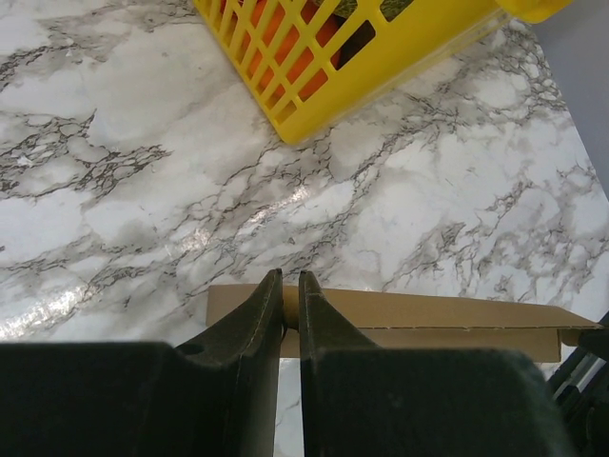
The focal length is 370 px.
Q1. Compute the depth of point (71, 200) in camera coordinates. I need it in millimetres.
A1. 250 millimetres

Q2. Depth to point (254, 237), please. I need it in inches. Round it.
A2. 12 inches

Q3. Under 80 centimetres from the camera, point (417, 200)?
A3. yes

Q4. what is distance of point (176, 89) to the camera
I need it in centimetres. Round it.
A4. 29 centimetres

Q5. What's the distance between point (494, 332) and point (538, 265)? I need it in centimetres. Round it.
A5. 31 centimetres

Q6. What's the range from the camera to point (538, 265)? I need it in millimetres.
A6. 450 millimetres

